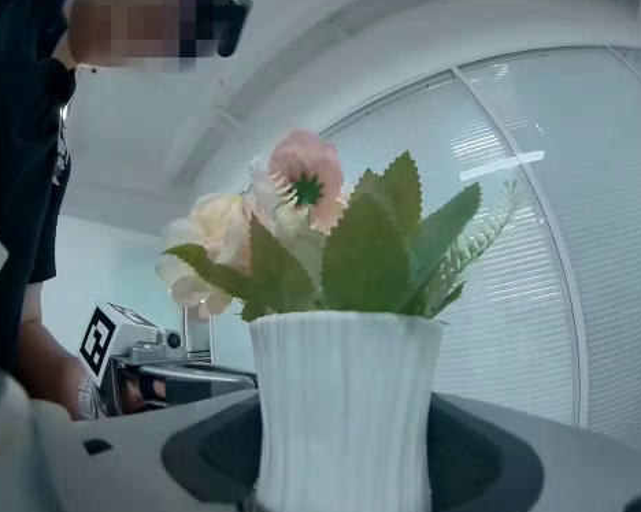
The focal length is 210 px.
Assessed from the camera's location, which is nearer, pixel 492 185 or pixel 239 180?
pixel 492 185

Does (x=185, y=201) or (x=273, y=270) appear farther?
(x=185, y=201)

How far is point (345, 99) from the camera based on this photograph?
1.257m

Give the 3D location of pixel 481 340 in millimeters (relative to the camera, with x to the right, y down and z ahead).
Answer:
(555, 276, 550)

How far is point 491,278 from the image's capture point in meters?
0.582

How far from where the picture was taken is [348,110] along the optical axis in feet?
3.896

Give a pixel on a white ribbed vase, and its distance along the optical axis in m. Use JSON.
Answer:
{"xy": [341, 449], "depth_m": 0.045}

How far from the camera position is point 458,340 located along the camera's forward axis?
1.970 ft

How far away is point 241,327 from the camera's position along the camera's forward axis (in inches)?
53.60

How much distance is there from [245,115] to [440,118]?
2.219 meters

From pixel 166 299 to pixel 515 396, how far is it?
3156mm

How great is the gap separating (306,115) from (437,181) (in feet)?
3.870

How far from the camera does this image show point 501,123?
627mm

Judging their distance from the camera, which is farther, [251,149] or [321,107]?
[251,149]

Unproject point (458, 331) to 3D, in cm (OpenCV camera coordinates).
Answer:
(49.1, 26.0, 60.8)

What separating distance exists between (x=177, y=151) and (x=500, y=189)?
10.650ft

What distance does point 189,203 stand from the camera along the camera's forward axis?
276.3 centimetres

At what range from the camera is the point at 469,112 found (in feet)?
2.463
